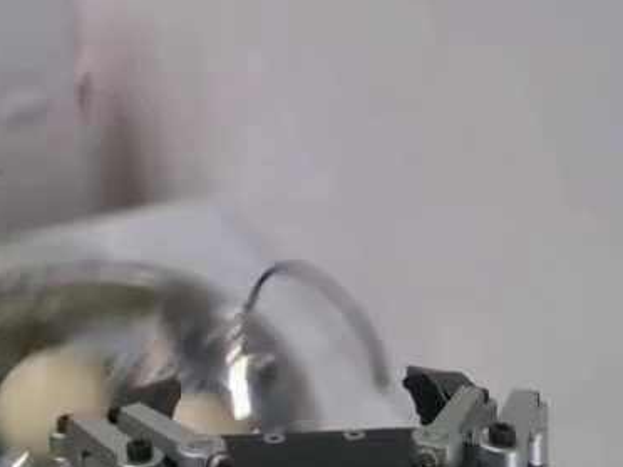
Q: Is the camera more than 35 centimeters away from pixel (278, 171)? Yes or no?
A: Yes.
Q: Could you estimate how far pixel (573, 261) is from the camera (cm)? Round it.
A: It's 40 centimeters away.
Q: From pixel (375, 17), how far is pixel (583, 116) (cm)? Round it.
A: I'd say 22 centimeters.
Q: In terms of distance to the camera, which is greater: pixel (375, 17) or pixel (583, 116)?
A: Pixel (375, 17) is farther.
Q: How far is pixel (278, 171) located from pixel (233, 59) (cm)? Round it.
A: 17 centimeters or so.
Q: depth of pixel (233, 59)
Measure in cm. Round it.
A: About 75 centimeters from the camera.
